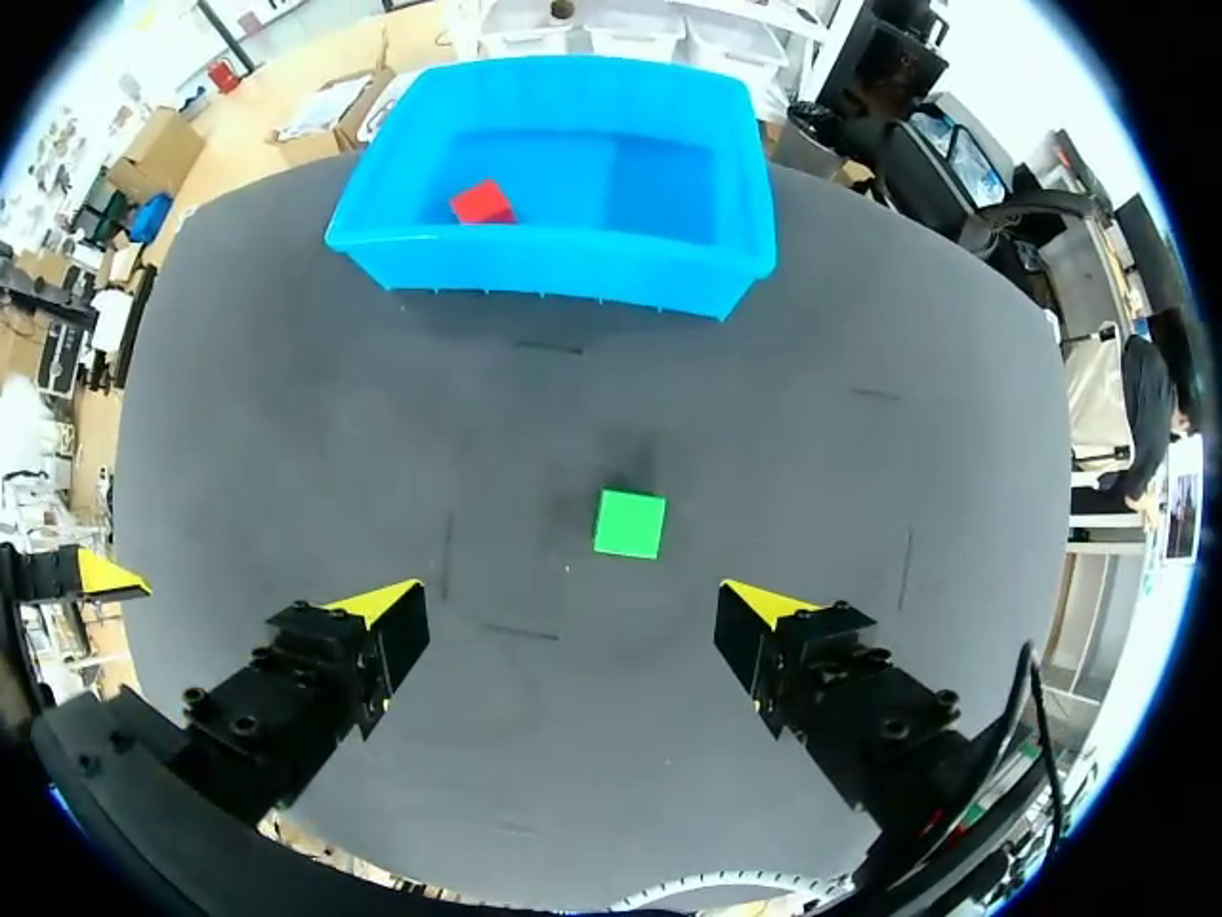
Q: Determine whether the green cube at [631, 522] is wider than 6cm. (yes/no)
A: No.
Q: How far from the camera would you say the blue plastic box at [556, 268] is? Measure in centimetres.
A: The z-distance from the camera to the blue plastic box at [556, 268] is 18.7cm.
